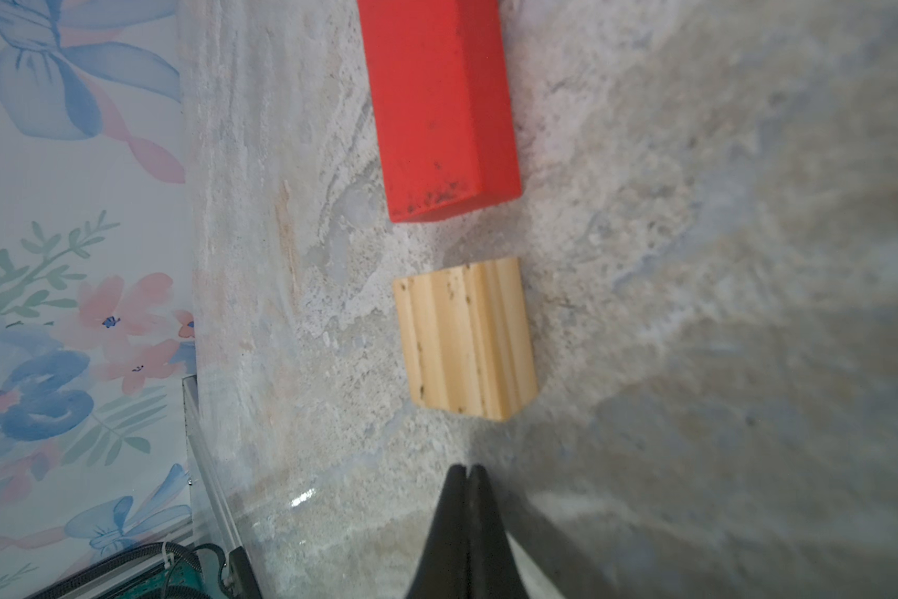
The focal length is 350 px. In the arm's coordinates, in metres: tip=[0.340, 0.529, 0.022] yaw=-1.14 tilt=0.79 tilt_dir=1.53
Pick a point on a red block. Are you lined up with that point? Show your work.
Red block: at (428, 11)
Going straight down, the gripper lands at: (478, 480)
Gap right in the image ≈ 0.003 m
Gap up in the image ≈ 0.102 m
Image right, in the arm's axes = (cos(yaw), sin(yaw)) = (cos(-1.14), sin(-1.14)) = (0.418, -0.909)
Image up, in the arm's axes = (-sin(yaw), cos(yaw)) = (0.909, 0.418)
Move = gap right × image right + gap up × image up = 0.003 × (0.418, -0.909) + 0.102 × (0.909, 0.418) = (0.094, 0.040) m
Goal = tip + move = (0.340, 0.529) + (0.094, 0.040) = (0.434, 0.569) m
Length of the move = √(0.094² + 0.040²) = 0.102 m
Lined up (within 0.02 m)? 0.102 ≥ 0.02, so no
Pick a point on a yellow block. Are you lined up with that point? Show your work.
Yellow block: at (463, 319)
Going straight down, the gripper lands at: (478, 480)
Gap right in the image ≈ 0.009 m, ignoring height (the point only appears left of the landing spot because of the viewpoint)
Gap up in the image ≈ 0.046 m
Image right, in the arm's axes = (cos(yaw), sin(yaw)) = (cos(-1.14), sin(-1.14)) = (0.418, -0.909)
Image up, in the arm's axes = (-sin(yaw), cos(yaw)) = (0.909, 0.418)
Move = gap right × image right + gap up × image up = 0.009 × (0.418, -0.909) + 0.046 × (0.909, 0.418) = (0.046, 0.011) m
Goal = tip + move = (0.340, 0.529) + (0.046, 0.011) = (0.386, 0.540) m
Length of the move = √(0.046² + 0.011²) = 0.047 m
Lined up (within 0.02 m)? 0.047 ≥ 0.02, so no
